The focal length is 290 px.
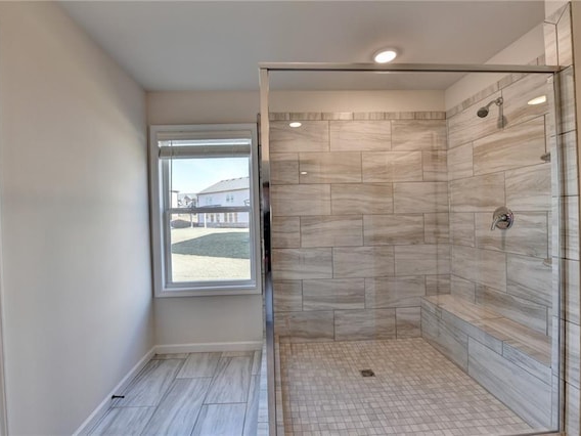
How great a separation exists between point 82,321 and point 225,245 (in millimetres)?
1295

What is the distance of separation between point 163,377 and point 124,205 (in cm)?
139

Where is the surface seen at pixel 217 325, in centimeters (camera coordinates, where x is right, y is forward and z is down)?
(-69, 271, 101)

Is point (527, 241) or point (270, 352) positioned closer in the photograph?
point (270, 352)

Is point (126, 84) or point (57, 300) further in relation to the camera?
point (126, 84)

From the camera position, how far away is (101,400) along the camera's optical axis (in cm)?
184

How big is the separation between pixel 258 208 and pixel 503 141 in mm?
1963

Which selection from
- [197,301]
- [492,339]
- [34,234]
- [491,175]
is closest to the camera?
[34,234]

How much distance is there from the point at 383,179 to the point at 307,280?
1106mm

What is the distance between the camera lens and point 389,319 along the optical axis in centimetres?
258

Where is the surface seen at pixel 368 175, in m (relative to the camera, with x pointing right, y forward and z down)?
(0.68, 2.57, -0.37)

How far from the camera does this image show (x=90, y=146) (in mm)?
1809

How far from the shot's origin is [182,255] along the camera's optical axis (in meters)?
2.75

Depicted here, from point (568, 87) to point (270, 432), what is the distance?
2.15 metres

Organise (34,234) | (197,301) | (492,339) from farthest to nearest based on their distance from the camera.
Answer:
(197,301), (492,339), (34,234)

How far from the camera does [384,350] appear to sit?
7.79 ft

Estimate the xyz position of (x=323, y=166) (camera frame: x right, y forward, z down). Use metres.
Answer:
(0.28, 2.53, -0.45)

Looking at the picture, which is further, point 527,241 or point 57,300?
point 527,241

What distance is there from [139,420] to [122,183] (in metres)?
1.61

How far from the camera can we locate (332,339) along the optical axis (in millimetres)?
2541

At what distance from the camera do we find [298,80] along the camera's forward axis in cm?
230

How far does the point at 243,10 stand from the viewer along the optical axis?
64.5 inches

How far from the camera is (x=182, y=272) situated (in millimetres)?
2746
